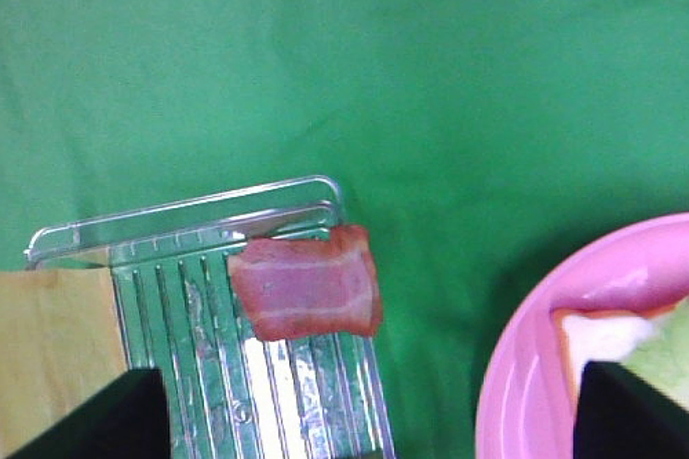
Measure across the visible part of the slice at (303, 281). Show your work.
Actual size ~ 4.5 cm
Opposite edges: (297, 240), (312, 334)
Apparent size = sqrt((312 - 297)**2 + (334 - 240)**2) = 95 px
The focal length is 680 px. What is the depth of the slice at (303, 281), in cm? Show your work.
Depth = focal length * actual size / apparent size = 680 * 4.5 / 95 = 32.2 cm
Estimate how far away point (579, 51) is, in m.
0.338
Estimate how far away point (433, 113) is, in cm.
33.5
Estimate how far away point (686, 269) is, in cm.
31.8
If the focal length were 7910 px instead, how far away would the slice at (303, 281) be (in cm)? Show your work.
Depth = focal length * actual size / apparent size = 7910 * 4.5 / 95 = 374.7 cm
